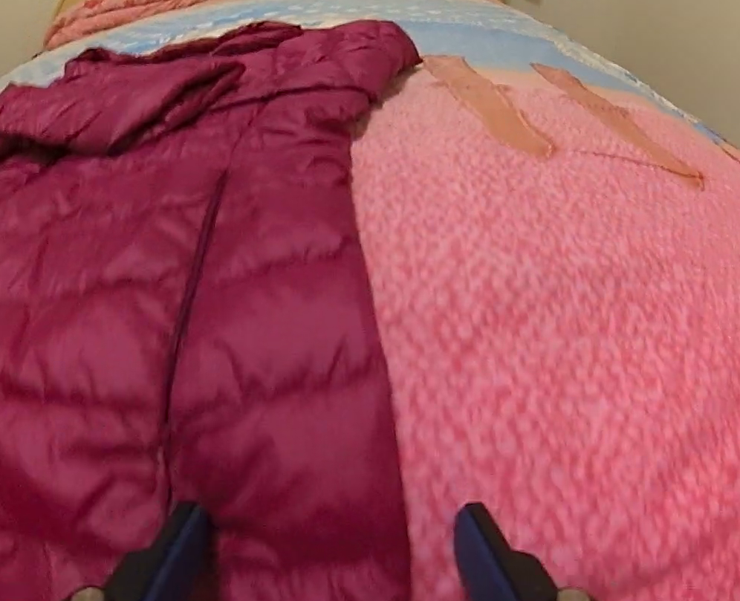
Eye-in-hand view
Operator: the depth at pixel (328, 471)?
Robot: 94 millimetres
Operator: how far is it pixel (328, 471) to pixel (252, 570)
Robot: 29 millimetres
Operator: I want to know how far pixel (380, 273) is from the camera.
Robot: 150 millimetres
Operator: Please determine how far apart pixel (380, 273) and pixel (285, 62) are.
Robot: 239 millimetres
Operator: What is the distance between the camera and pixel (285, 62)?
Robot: 305 millimetres
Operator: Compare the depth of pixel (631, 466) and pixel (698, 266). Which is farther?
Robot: Pixel (698, 266)
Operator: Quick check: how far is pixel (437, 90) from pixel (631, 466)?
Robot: 289 millimetres
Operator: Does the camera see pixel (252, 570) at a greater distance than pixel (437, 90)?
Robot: No
